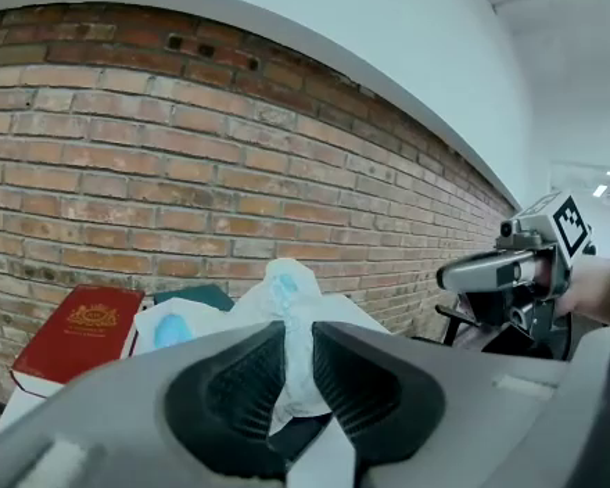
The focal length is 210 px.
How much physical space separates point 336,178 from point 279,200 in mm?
193

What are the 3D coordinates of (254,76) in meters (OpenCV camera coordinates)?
(-0.121, -0.406, 0.408)

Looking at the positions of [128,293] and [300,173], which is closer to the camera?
[128,293]

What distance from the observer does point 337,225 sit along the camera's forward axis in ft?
2.171

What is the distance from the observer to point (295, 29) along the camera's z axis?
310 mm

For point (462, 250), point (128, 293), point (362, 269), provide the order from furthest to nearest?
point (462, 250), point (362, 269), point (128, 293)

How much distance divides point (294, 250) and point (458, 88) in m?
0.859

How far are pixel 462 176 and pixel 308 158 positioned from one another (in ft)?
3.270

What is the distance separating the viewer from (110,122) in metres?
0.298

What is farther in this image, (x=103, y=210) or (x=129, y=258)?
(x=129, y=258)

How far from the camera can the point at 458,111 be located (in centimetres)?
60.0

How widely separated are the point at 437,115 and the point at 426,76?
13.2 centimetres

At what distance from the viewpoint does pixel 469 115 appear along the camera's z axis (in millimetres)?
643

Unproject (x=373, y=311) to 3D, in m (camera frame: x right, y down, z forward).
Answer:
(0.306, 0.303, 0.906)

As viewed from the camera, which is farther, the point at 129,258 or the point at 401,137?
the point at 401,137

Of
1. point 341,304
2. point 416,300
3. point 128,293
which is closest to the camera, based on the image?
point 128,293

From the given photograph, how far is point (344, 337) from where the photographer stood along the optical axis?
0.314 feet

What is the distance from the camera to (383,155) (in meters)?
0.670

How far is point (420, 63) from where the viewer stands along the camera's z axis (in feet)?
1.487

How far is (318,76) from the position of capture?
47.8 centimetres

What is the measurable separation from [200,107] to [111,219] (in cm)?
32.8

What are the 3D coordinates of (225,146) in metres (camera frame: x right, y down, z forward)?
(-0.187, -0.228, 0.437)

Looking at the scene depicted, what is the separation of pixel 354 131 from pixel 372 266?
50.3cm
